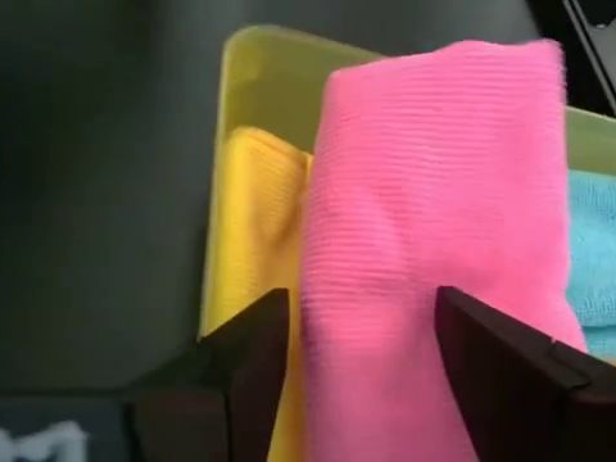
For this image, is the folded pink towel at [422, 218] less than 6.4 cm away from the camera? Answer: no
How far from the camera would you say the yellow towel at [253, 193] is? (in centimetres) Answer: 13.1 cm
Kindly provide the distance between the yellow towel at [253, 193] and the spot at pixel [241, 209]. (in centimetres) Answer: 0.8 cm
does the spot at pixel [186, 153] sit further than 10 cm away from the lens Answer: yes
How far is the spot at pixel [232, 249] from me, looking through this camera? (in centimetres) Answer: 12.1 cm
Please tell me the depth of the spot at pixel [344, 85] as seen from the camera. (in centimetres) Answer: 12.5 cm
